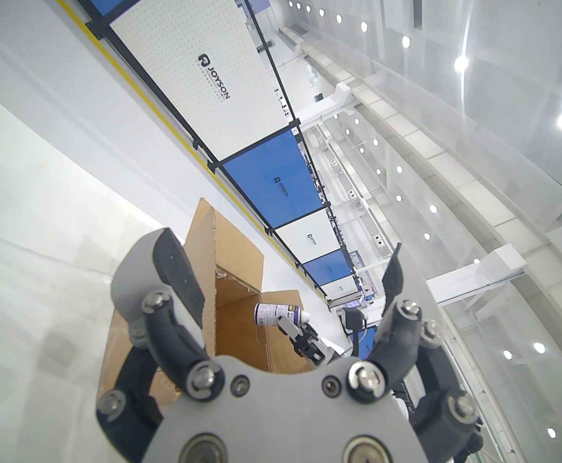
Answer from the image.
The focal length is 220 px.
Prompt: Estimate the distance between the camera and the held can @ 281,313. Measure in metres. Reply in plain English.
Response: 0.44 m.

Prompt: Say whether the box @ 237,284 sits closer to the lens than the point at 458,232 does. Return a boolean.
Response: true

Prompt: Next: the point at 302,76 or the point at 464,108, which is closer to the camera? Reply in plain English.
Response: The point at 464,108 is nearer.

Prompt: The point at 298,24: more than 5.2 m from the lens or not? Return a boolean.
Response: true

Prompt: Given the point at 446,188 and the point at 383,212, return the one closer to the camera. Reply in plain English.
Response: Looks like the point at 446,188.

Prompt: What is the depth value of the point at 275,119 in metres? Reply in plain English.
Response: I'd say 2.32 m.

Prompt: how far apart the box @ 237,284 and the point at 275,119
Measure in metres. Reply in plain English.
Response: Best guess: 2.23 m.

